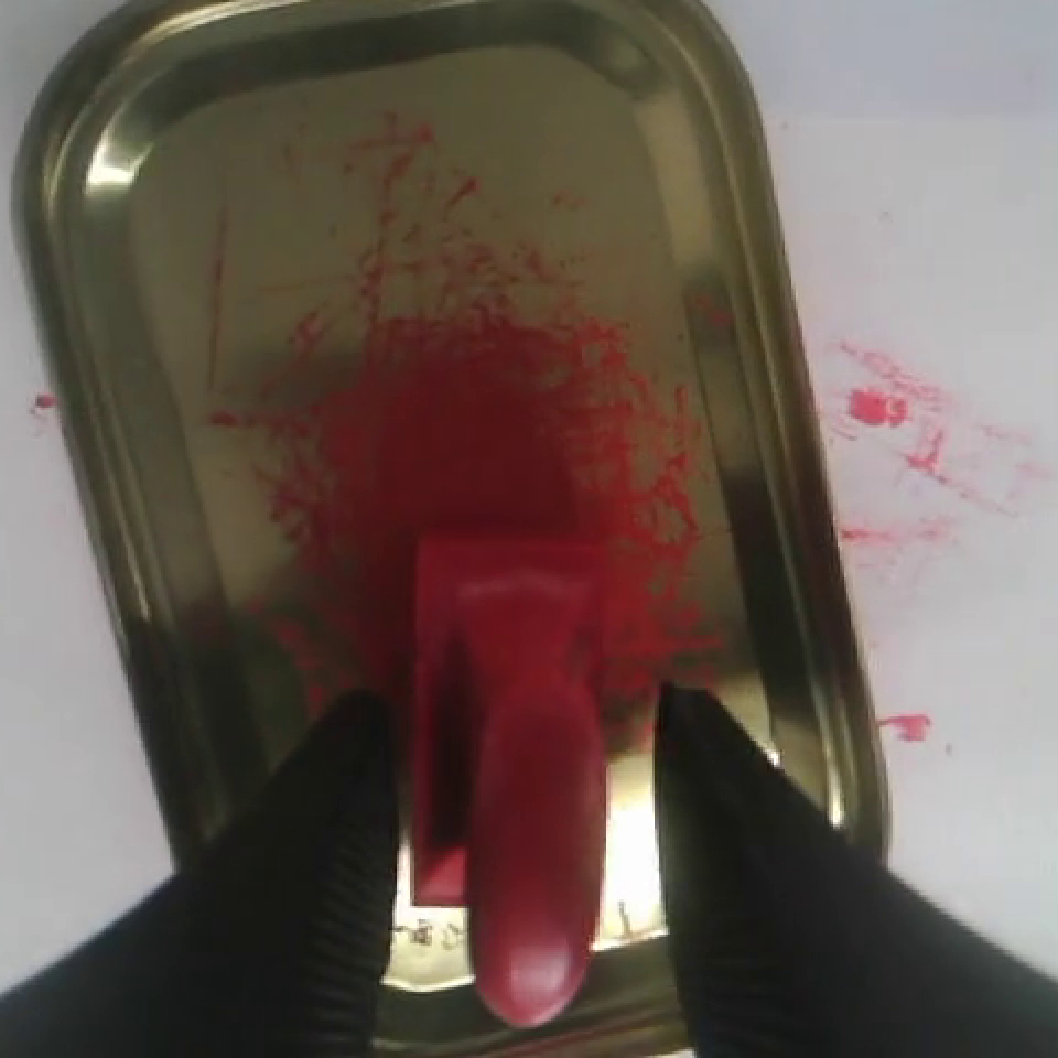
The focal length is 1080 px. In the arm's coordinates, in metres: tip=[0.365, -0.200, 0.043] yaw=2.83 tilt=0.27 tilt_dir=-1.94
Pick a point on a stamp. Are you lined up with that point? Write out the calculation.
Stamp: at (512, 772)
Where the gripper would land: (523, 768)
Error right in the picture ~ -0.001 m
Error up in the picture ~ 0.007 m
Picture right, in the arm's axes = (cos(yaw), sin(yaw)) = (cos(2.83), sin(2.83)) = (-0.952, 0.307)
Picture up, in the arm's axes = (-sin(yaw), cos(yaw)) = (-0.307, -0.952)
Move = error right * picture right + error up * picture up = -0.001 * (-0.952, 0.307) + 0.007 * (-0.307, -0.952) = (-0.001, -0.007) m
Goal = tip + move = (0.365, -0.200) + (-0.001, -0.007) = (0.364, -0.207) m
Length of the move = sqrt((-0.001)**2 + (-0.007)**2) = 0.007 m
Lined up (within 0.02 m)? 0.007 < 0.02, so yes
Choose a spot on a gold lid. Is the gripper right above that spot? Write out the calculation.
Gold lid: at (281, 177)
Where the gripper would land: (523, 768)
Error right in the picture ~ -0.029 m
Error up in the picture ~ 0.067 m
Picture right, in the arm's axes = (cos(yaw), sin(yaw)) = (cos(2.83), sin(2.83)) = (-0.952, 0.307)
Picture up, in the arm's axes = (-sin(yaw), cos(yaw)) = (-0.307, -0.952)
Move = error right * picture right + error up * picture up = -0.029 * (-0.952, 0.307) + 0.067 * (-0.307, -0.952) = (0.007, -0.073) m
Goal = tip + move = (0.365, -0.200) + (0.007, -0.073) = (0.372, -0.273) m
Length of the move = sqrt(0.007**2 + (-0.073)**2) = 0.073 m
Lined up (within 0.02 m)? 0.073 >= 0.02, so no
